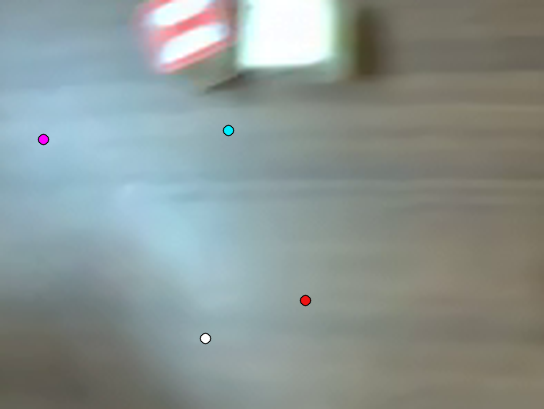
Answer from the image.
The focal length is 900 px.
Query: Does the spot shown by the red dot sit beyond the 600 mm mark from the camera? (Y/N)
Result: N
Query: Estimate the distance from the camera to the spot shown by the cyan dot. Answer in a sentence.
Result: The estimated depth of the spot shown by the cyan dot from the camera is 369 mm.
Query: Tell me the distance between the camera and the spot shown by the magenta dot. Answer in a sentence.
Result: From the lens, the spot shown by the magenta dot is about 398 mm away.
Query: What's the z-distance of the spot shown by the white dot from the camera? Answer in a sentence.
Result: The camera depth at the spot shown by the white dot is 361 mm.
